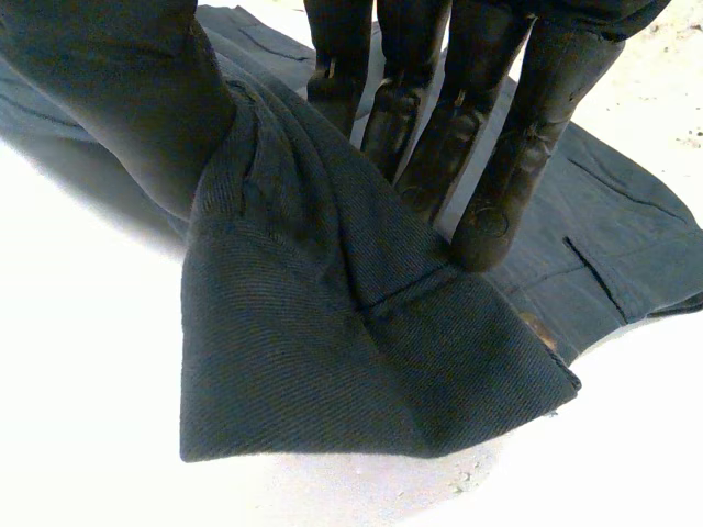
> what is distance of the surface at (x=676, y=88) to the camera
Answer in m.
Estimated at 0.510m.
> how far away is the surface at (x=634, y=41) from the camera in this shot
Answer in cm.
The depth is 52.5cm.
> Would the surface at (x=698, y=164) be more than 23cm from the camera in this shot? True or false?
True.
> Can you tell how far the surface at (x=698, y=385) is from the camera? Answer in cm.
Roughly 22.1cm from the viewpoint.
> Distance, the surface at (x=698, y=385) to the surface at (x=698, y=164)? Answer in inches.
My estimate is 16.5in.
